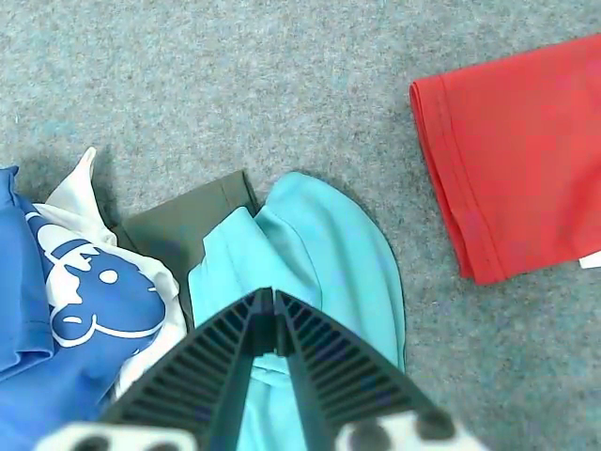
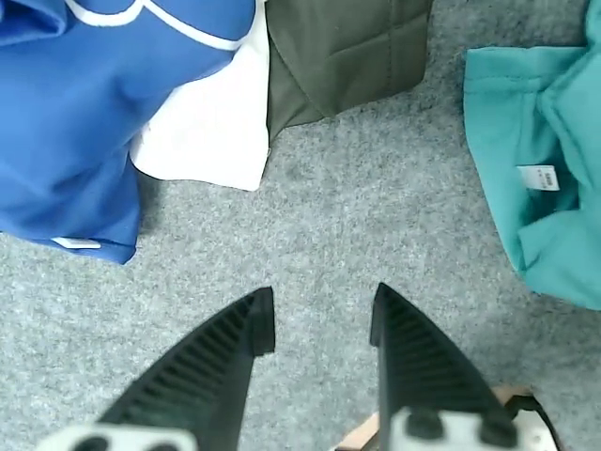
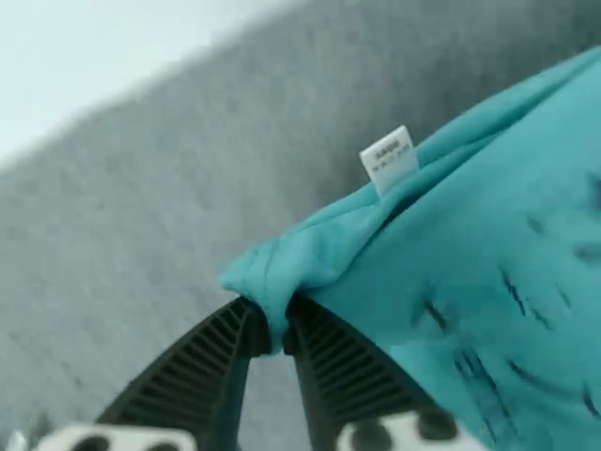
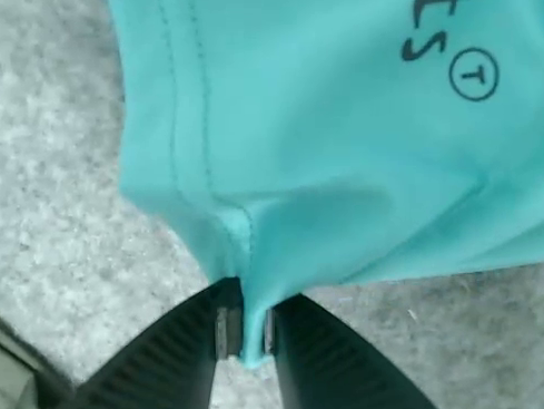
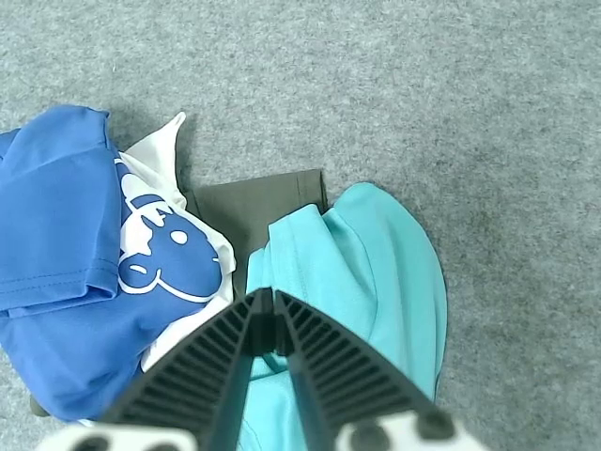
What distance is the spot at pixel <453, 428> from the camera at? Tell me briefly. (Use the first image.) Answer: Approximately 7.3 cm.
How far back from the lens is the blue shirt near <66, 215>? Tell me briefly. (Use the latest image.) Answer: 23.8 cm, roughly.
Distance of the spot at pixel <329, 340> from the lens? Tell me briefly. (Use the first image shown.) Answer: 10.4 cm or so.
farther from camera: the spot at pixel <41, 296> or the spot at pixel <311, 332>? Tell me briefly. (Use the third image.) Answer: The spot at pixel <41, 296>, I'd say.
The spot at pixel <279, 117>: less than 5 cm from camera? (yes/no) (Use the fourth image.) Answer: no
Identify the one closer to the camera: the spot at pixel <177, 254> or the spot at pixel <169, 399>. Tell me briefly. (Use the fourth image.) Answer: The spot at pixel <169, 399>.
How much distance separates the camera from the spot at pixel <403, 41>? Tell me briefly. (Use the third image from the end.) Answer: I'd estimate 22.1 cm.
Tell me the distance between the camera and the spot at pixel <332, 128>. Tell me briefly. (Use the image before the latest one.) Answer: The camera is 11.1 cm from the spot at pixel <332, 128>.
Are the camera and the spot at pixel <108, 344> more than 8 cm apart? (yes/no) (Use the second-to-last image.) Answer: yes
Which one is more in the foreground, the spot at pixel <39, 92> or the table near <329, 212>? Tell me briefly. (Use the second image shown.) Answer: The nearer one is the spot at pixel <39, 92>.
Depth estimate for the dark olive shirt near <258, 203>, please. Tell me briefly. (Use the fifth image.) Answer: The depth is 30.1 cm.
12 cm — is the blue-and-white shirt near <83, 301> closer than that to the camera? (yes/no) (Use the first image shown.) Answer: no
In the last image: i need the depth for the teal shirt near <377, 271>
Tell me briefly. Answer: Roughly 27.0 cm.
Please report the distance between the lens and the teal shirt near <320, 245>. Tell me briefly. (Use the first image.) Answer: Somewhere near 27.1 cm.
